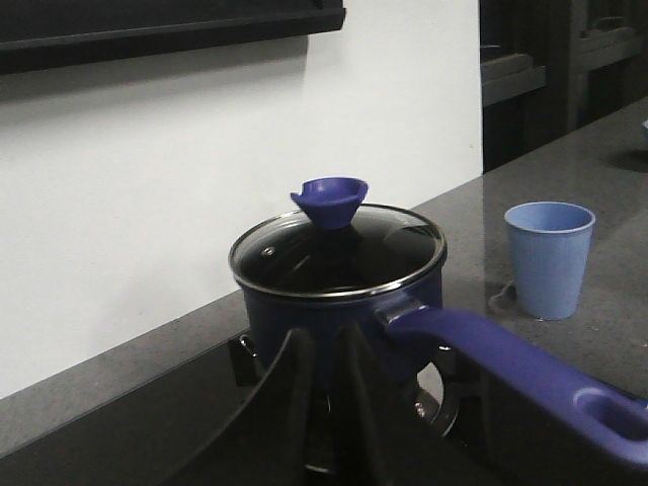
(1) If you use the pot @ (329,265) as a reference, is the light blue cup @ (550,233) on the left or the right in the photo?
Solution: right
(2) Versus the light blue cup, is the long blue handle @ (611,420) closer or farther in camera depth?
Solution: closer
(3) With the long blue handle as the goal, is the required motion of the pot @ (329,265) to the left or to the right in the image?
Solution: right
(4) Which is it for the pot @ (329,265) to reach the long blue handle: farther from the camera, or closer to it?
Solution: closer
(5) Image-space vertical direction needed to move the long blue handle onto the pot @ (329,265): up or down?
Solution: up
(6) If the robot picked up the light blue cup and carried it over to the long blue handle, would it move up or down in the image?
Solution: down
